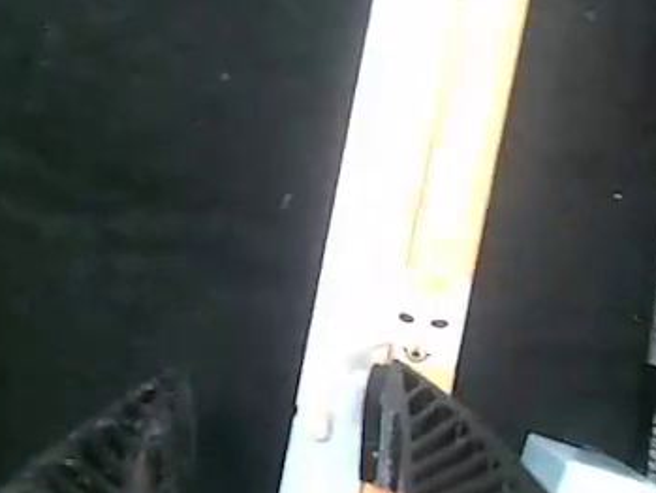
Q1. Which is closer to where the photo was taken from, the orange pen at (480, 130) or the surface at (425, 416)?
A1. The surface at (425, 416).

Q2. Distance from the surface at (384, 452) to the orange pen at (480, 130)?
A2. 5.4 cm.

Q3. I need to know: is the surface at (96, 174) over 8 cm from the camera? Reply YES or NO.
A3. YES.

Q4. How far back from the lens is the surface at (354, 401)?
A4. 13.9 cm.

Q5. Can you tell how far the surface at (384, 452) is from the camera?
A5. 12.2 cm.

Q6. What's the z-distance of the surface at (448, 397) from the camera?
A6. 11.9 cm.

